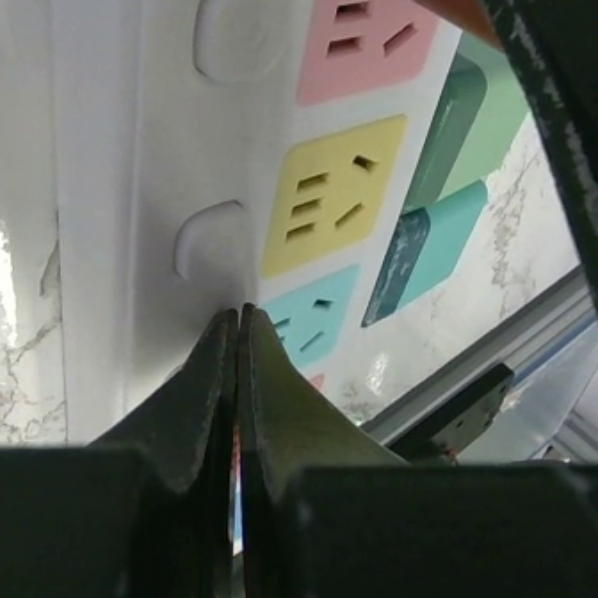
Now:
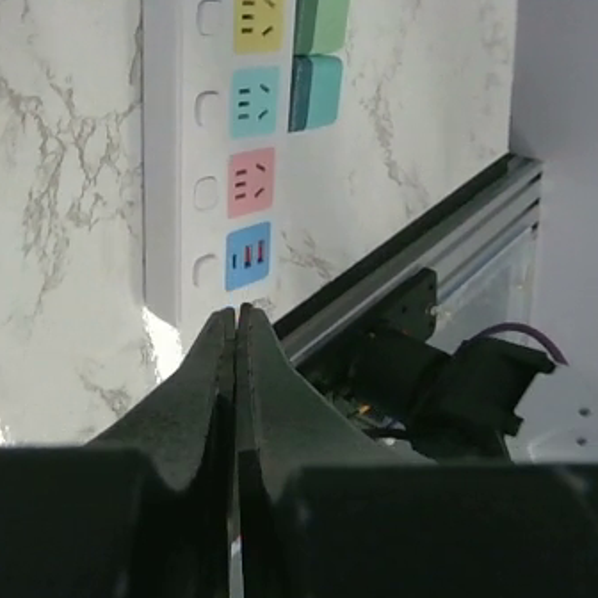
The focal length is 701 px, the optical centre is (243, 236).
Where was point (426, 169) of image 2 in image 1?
[543, 262]
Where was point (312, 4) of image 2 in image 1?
[459, 130]
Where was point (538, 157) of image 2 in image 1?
out of view
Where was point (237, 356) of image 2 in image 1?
on the gripper
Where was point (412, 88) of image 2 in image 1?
hidden
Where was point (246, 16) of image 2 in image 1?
[315, 204]
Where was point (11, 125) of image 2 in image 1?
out of view
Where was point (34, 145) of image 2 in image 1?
out of view
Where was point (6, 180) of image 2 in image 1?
out of view
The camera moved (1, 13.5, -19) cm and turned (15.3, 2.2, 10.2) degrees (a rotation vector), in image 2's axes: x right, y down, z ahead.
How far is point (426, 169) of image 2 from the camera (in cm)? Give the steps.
Match in image 1: (543, 262)
Lens distortion: small
Corrected for the turn = (543, 262) rotated by (-15.3, -2.2, -10.2) degrees = (539, 399)
Shift in y = 399 - 169 = 230 px
Pixels from centre = 399 - 236 = 163 px
Depth = (focal length * move down - pixels from centre * move ahead) / shift = (701 * 13.5 - 163 * (-19)) / 230 = (9463.5 - (-3097)) / 230 = 12560.5 / 230 = 54.6 cm
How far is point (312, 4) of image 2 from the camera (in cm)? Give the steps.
Match in image 1: (459, 130)
Lens distortion: small
Corrected for the turn = (459, 130) rotated by (-15.3, -2.2, -10.2) degrees = (422, 284)
Shift in y = 284 - 4 = 280 px
Pixels from centre = 284 - 236 = 48 px
Depth = (focal length * move down - pixels from centre * move ahead) / shift = (701 * 13.5 - 48 * (-19)) / 280 = (9463.5 - (-912)) / 280 = 10375.5 / 280 = 37.1 cm
